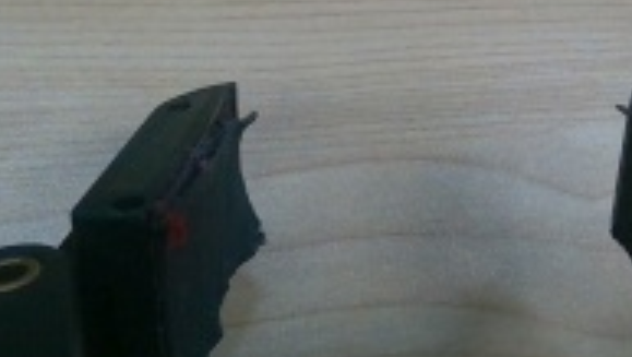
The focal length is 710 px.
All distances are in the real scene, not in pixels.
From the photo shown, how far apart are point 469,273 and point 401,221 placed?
0.015m

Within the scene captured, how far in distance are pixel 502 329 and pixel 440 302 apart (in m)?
0.011

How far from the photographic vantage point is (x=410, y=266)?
12.1 cm

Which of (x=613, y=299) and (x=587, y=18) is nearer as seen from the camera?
(x=613, y=299)

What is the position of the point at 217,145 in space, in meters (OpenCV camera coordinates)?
(-0.011, -0.004, 0.083)

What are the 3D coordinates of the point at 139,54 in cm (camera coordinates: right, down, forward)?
(-3.3, -2.3, 13.3)

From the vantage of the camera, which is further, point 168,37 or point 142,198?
point 168,37

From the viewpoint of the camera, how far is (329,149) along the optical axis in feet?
0.422

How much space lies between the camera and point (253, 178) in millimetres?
125

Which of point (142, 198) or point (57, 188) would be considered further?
point (57, 188)

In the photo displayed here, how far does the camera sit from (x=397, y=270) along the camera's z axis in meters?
0.120

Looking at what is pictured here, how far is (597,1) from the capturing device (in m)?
0.152

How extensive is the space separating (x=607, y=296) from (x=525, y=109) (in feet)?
0.126

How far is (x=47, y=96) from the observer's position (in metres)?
0.127

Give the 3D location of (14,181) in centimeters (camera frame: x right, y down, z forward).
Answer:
(-4.9, 0.0, 12.0)

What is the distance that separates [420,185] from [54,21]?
0.244ft

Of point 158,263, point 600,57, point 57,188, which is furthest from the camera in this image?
point 600,57

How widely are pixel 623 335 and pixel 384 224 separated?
0.044 m

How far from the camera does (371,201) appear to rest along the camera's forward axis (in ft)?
0.410

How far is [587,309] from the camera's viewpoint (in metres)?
0.120

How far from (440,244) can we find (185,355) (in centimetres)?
5.9

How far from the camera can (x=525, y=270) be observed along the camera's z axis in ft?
0.401

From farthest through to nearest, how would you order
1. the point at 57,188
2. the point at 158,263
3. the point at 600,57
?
the point at 600,57
the point at 57,188
the point at 158,263
